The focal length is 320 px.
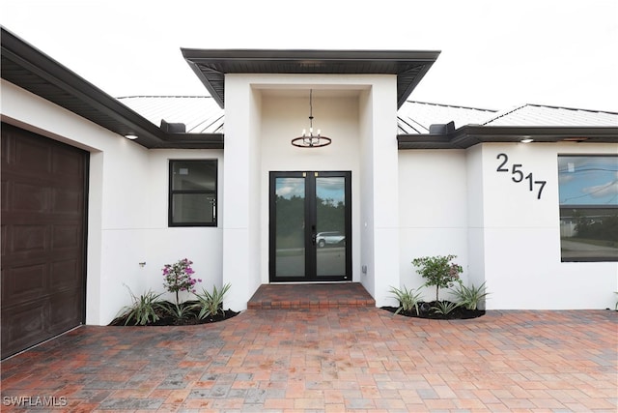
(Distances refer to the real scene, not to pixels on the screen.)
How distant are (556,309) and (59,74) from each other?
23.6ft

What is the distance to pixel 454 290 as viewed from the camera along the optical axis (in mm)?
5570

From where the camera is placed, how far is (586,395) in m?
2.63

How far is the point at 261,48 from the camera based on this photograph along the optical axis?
4.61 meters

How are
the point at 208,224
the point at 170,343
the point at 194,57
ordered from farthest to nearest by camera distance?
1. the point at 208,224
2. the point at 194,57
3. the point at 170,343

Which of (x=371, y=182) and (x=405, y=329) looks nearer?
(x=405, y=329)

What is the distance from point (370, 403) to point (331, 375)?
1.72 feet

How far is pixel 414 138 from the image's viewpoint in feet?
17.6

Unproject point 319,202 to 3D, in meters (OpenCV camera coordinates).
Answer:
(0.20, -0.08, 6.47)

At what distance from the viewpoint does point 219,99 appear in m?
6.05

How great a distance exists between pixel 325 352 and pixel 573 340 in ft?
9.82

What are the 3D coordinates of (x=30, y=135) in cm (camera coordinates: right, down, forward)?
(-305, -77, 351)

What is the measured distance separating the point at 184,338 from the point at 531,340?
4200 millimetres

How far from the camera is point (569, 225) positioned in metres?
5.23

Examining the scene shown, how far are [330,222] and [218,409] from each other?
436 cm

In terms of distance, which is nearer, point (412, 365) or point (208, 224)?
point (412, 365)

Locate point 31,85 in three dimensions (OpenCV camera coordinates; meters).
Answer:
(-2.60, -1.13, 3.00)

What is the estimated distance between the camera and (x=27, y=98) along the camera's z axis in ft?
10.4

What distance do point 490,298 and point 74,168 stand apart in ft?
20.9

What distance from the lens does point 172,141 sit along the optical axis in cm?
540

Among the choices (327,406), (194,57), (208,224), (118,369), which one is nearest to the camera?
(327,406)

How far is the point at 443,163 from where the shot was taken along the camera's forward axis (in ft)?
18.9
